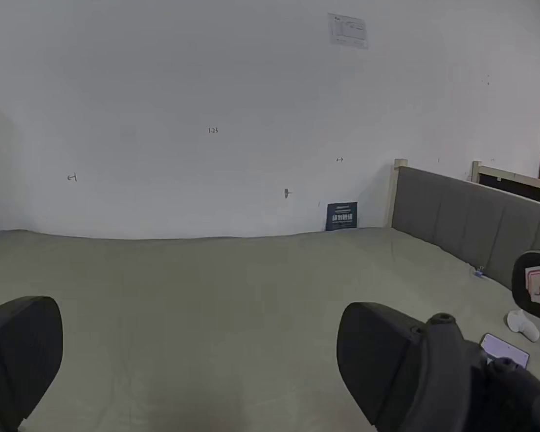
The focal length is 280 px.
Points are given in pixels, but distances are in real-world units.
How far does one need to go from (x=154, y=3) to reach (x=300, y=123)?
0.853m

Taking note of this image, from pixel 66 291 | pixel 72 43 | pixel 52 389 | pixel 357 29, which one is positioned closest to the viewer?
pixel 52 389

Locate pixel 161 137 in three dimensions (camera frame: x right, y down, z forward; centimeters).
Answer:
(-44.6, -32.6, 106.1)

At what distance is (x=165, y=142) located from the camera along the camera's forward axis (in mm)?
1072

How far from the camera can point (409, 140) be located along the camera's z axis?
1401 millimetres

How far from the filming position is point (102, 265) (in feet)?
2.751

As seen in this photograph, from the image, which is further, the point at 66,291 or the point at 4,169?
the point at 4,169

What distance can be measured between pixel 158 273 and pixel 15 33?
1.304 meters

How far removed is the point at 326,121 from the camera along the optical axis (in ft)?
4.066

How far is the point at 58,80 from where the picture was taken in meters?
0.851

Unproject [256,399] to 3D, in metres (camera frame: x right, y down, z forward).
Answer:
(-0.007, 0.341, 0.454)

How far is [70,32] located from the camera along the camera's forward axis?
2.614ft

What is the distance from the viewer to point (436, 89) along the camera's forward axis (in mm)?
1373

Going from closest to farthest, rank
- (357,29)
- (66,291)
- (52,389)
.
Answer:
(52,389) → (66,291) → (357,29)

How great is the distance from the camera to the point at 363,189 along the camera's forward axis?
54.98 inches

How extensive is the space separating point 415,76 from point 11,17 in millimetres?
2142

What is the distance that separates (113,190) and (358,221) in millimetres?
1208

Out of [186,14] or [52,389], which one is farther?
[186,14]

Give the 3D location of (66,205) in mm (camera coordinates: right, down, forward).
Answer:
(-903, -25, 1018)

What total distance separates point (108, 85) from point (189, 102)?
0.365 meters

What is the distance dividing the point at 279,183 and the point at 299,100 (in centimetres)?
38.4

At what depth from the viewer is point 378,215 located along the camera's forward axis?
1467 millimetres

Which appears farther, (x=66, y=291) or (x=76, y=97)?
(x=76, y=97)
